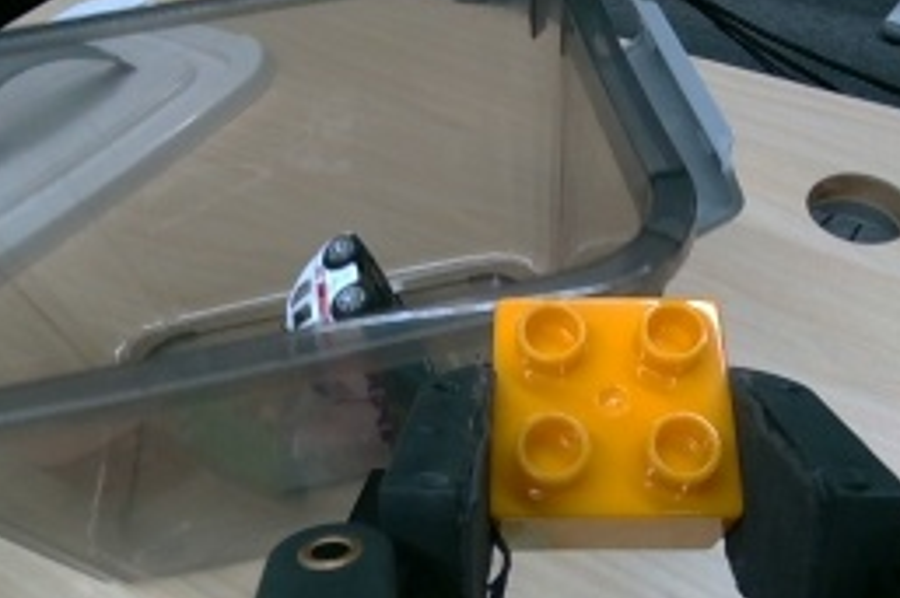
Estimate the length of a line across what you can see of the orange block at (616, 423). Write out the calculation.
Actual span ≈ 3.4 cm
Edge pixels: (616, 299), (616, 547)
Span in the image = 547 - 299 = 248 px
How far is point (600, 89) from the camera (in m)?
0.225
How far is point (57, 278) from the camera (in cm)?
29.6
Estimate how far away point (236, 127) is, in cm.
28.4
